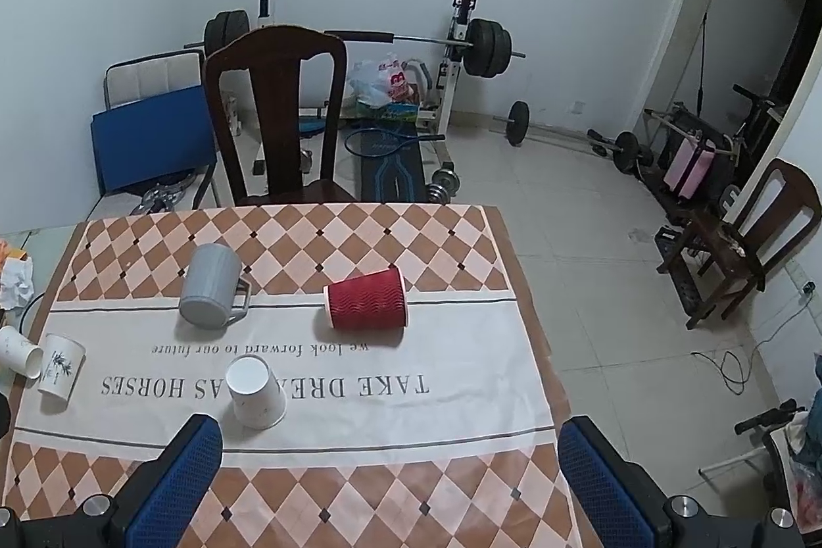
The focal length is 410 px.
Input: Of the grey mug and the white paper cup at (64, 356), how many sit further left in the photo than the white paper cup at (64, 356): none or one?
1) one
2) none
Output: 2
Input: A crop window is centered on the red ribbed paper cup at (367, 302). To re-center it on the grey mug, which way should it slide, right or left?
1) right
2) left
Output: 2
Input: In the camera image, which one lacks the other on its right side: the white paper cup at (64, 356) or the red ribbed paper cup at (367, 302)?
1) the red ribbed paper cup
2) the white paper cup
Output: 1
